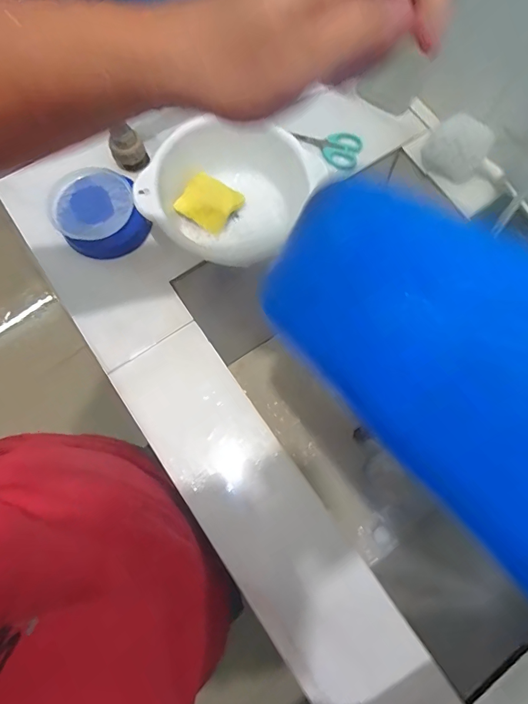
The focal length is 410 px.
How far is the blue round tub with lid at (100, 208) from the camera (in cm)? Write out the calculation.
Endpoints: (52, 224), (152, 224)
Real size ≈ 13.3 cm
Apparent size = 152 − 52 = 100 px
Depth = focal length × real size ÷ apparent size = 410 × 13.3 ÷ 100 = 54.5 cm
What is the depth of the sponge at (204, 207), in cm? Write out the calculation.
Endpoints: (188, 182), (237, 212)
Real size ≈ 7.7 cm
Apparent size = √((237 − 188)² + (212 − 182)²) = 57 px
Depth = focal length × real size ÷ apparent size = 410 × 7.7 ÷ 57 = 55.4 cm
